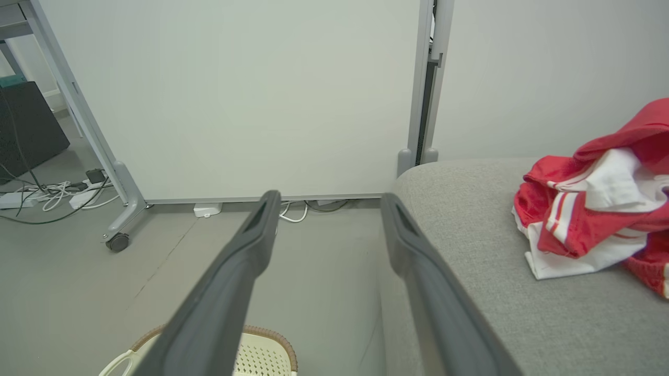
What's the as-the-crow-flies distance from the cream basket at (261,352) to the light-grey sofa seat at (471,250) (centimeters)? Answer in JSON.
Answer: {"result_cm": 39}
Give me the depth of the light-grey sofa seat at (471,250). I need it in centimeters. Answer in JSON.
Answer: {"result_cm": 28}
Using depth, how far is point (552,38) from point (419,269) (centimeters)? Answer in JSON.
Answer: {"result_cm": 79}
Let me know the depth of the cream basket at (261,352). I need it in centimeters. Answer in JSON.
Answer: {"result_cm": 44}
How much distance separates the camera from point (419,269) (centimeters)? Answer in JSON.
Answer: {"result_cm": 7}
